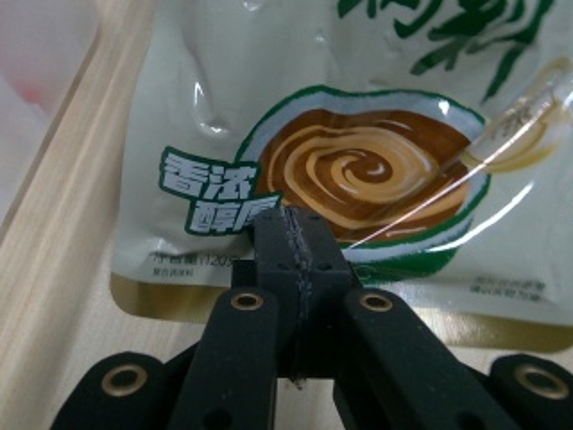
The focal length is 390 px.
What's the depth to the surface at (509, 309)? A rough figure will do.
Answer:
10 cm.
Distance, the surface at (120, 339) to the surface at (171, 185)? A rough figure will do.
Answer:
4 cm.
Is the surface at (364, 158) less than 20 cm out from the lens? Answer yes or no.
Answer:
Yes.
